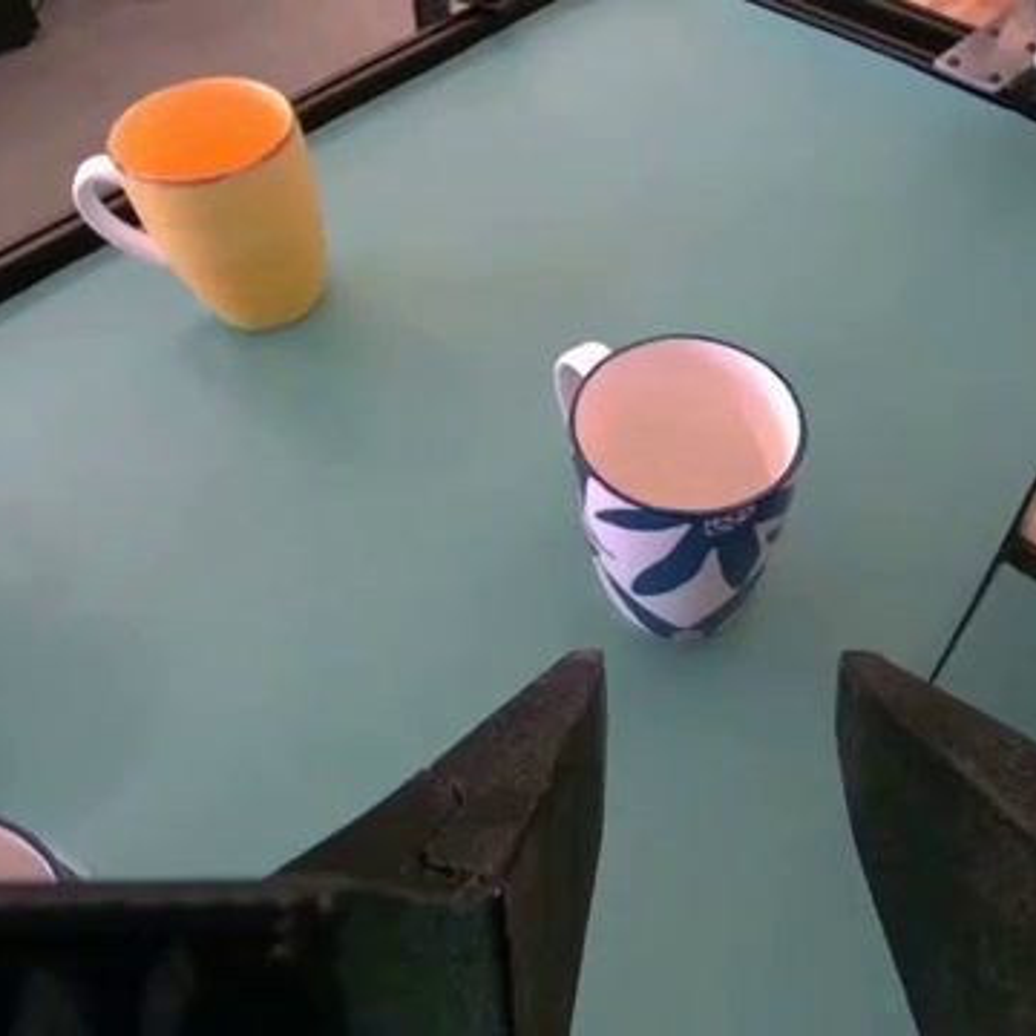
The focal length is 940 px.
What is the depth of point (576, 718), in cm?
8.6
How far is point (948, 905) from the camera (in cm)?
7.7
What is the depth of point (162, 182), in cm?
41.5
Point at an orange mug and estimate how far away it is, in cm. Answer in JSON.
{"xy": [223, 197], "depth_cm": 42.6}
